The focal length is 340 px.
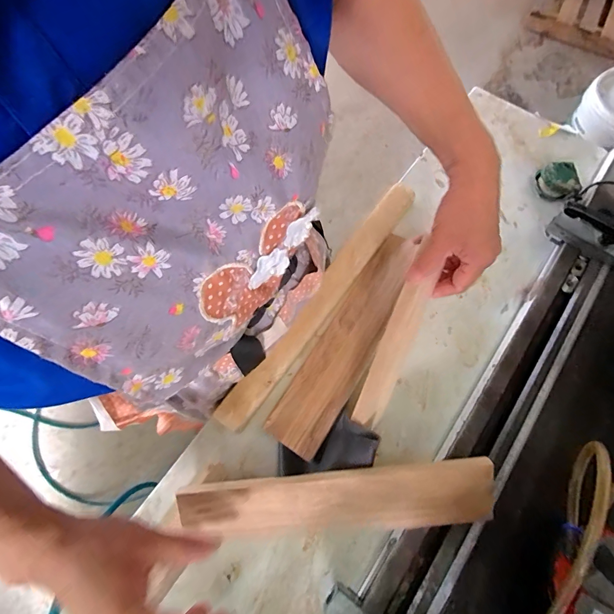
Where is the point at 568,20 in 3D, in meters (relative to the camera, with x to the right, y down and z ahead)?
(1.286, -1.409, 1.675)

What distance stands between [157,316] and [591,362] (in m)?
0.518

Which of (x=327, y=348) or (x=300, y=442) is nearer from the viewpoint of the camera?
(x=300, y=442)

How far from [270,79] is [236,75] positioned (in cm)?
1.8

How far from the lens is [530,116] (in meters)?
0.584

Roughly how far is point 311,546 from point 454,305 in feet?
1.144

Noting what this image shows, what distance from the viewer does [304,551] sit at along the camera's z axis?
0.376 m

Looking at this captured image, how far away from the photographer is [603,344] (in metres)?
0.436

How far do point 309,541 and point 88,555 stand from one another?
224 mm

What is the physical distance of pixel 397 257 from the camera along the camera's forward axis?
18.32 inches

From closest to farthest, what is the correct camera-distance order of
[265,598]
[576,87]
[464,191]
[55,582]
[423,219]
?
[55,582] < [464,191] < [265,598] < [423,219] < [576,87]

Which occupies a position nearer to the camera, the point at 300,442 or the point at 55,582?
the point at 55,582

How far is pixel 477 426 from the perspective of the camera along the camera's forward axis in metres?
0.392

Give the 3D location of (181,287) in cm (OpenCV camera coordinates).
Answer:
(-6.9, -1.1, 18.6)

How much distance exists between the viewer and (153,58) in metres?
0.131

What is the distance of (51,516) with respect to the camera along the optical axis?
0.844ft

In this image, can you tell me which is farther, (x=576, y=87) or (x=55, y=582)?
(x=576, y=87)

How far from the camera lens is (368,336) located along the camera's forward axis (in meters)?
0.425

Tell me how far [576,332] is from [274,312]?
0.384 metres

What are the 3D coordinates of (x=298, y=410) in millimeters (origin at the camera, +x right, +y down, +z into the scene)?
(-10, 121, 398)

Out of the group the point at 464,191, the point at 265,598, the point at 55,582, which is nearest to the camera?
the point at 55,582

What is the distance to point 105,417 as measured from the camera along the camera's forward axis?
0.383 meters
